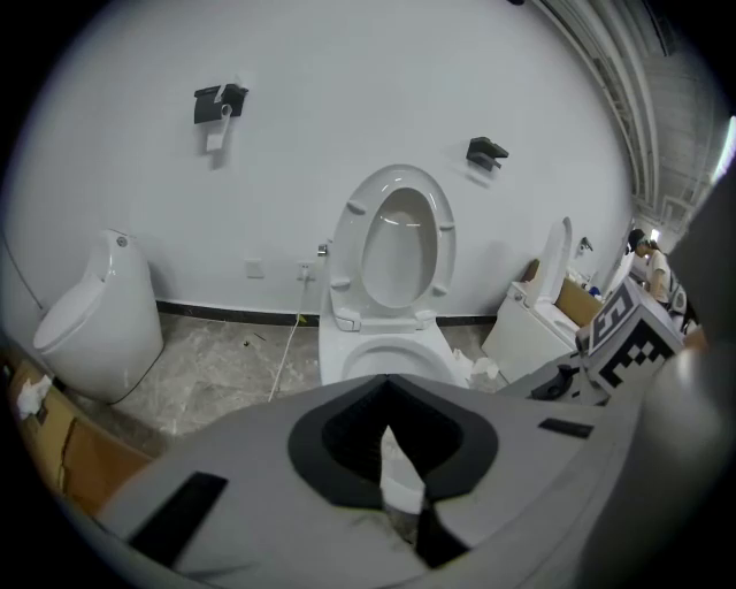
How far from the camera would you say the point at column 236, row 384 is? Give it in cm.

Approx. 55.2 centimetres

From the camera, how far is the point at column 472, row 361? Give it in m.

Approx. 0.930 metres

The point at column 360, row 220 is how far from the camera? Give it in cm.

Approx. 38.3 centimetres

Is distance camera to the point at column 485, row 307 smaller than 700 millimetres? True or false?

False

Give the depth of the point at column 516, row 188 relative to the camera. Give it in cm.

Approx. 73.4 centimetres

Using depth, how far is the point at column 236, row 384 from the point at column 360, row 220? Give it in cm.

Approx. 81.1 centimetres

